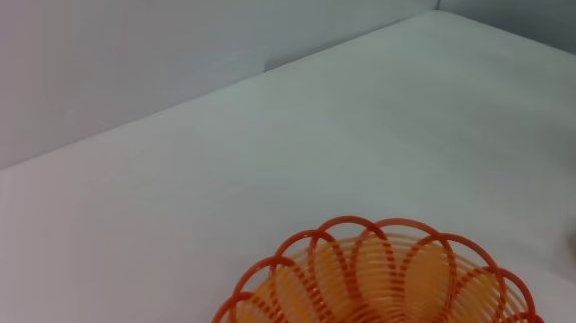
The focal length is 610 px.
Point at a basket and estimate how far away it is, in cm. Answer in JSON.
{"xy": [404, 276], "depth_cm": 33.5}
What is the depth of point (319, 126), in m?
0.514
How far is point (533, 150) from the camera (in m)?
0.537
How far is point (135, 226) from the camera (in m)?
0.370
